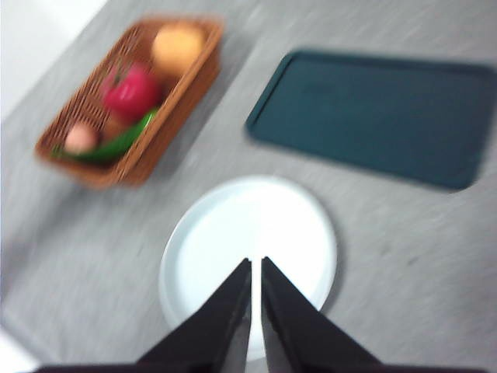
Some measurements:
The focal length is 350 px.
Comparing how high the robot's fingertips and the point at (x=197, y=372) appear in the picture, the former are higher.
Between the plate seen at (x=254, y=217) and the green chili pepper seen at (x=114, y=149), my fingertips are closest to the plate.
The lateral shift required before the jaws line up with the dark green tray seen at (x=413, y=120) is 7 in right.
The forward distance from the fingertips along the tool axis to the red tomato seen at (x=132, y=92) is 16 in.
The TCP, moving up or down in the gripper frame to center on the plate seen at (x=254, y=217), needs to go 4 in down.
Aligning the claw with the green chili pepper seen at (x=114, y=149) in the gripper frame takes 8 in left and 2 in down.
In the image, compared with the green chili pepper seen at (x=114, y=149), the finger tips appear lower.
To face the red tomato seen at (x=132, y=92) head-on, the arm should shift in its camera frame up.
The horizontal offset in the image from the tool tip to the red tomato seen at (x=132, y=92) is 7 in left.
